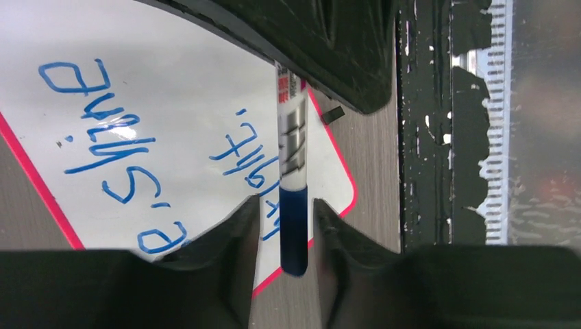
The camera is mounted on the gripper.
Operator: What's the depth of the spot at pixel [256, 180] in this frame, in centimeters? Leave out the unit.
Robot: 29.7
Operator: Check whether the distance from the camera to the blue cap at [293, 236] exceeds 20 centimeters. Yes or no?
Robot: no
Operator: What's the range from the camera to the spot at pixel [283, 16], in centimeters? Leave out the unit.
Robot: 6.9
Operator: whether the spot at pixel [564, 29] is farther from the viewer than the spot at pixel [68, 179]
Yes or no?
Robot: yes
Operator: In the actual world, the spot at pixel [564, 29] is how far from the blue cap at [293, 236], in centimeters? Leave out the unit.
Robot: 42.9
